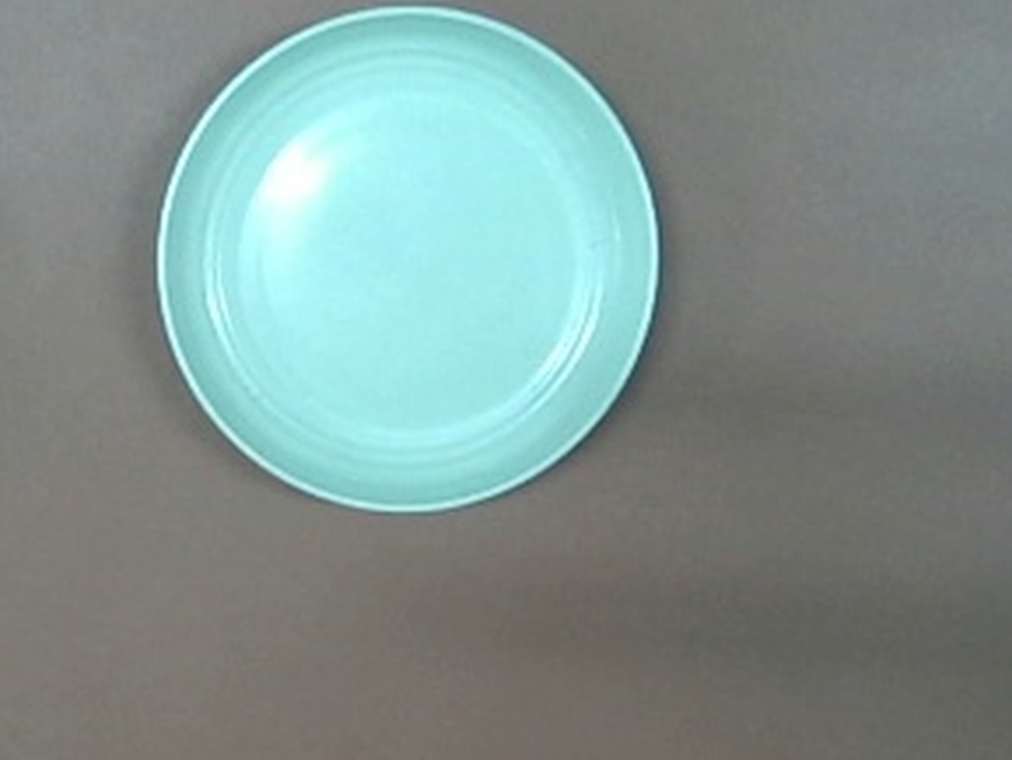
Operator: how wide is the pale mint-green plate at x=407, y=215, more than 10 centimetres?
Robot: yes
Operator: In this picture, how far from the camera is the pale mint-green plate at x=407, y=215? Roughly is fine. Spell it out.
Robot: fifty-five centimetres
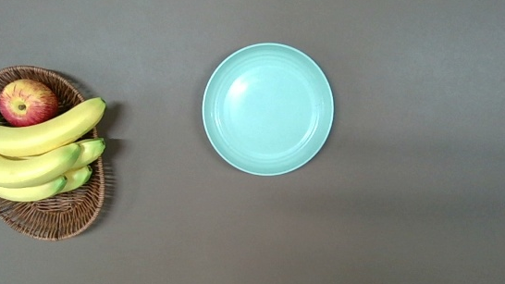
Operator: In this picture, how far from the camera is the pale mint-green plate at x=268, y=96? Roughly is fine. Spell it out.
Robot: fifty-six centimetres
